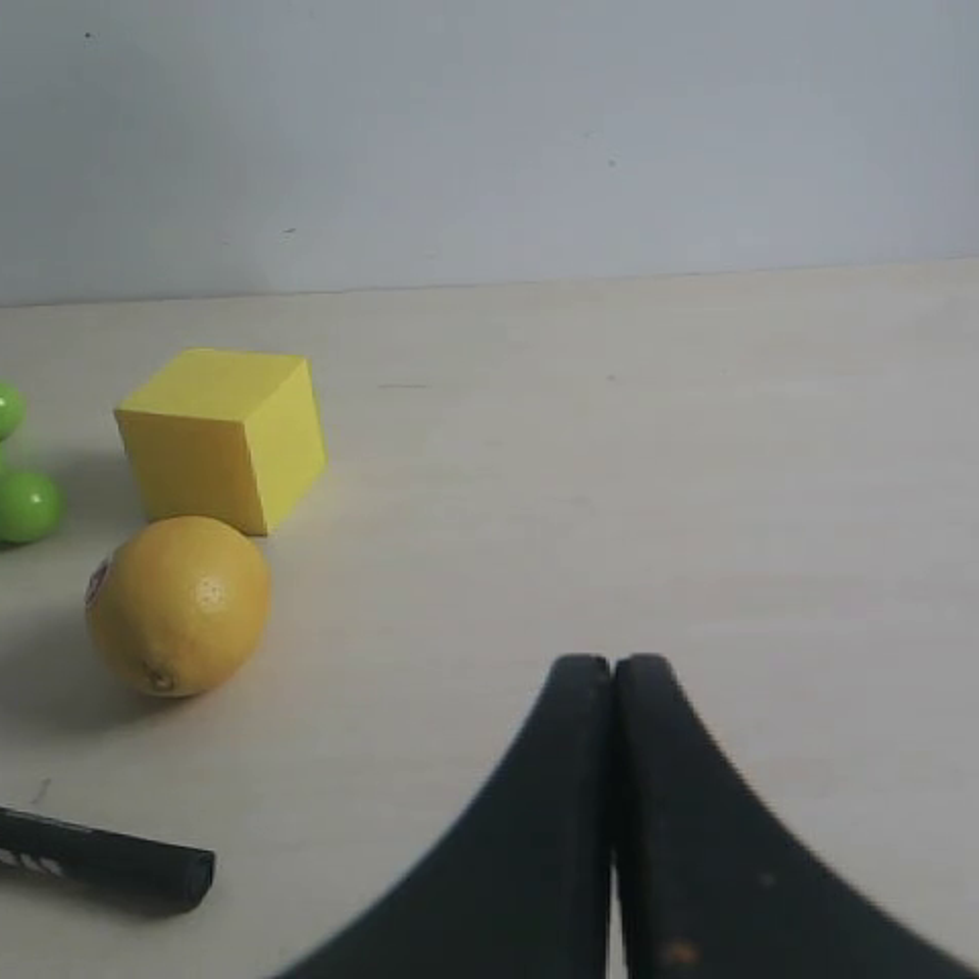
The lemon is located 25.6cm from the end effector's fingertips.
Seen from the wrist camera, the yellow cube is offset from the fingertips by 15.6cm left.
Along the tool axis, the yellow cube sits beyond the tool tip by 29.6cm.
